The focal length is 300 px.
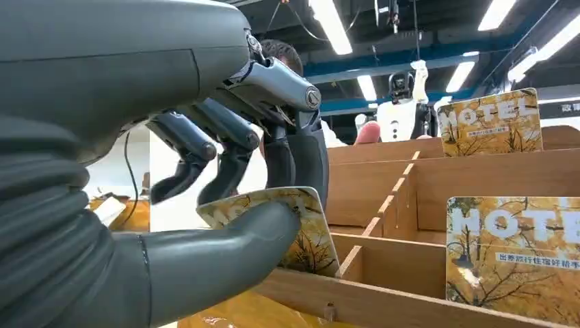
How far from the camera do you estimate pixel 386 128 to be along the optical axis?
1.855 metres

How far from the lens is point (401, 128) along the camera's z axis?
1.810 metres

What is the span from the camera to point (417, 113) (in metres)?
1.802

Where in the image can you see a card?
[304,229]

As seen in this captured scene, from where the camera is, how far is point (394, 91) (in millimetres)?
1930

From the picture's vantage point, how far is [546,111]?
12.790ft

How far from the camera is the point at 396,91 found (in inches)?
75.73

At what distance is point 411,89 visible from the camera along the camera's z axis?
1.887m

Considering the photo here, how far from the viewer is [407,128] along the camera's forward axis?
1796 millimetres
